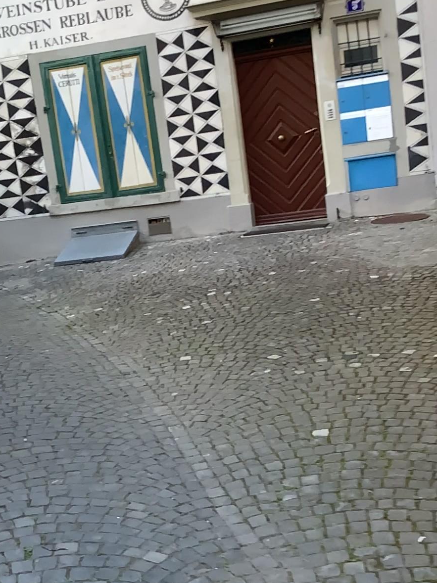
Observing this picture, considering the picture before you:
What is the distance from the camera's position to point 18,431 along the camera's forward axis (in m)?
3.95

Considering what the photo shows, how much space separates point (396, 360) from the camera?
4.29m

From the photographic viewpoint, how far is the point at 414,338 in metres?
4.58

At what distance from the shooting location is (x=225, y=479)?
3.24 m

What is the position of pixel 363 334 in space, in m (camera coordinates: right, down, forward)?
(0.87, 0.27, 4.81)

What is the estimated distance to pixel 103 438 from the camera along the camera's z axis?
3.80 meters

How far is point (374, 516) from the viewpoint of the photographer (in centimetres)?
276

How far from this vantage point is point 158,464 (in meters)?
3.45

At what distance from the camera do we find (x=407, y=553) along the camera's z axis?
2.50 m

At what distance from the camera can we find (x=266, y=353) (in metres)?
4.83
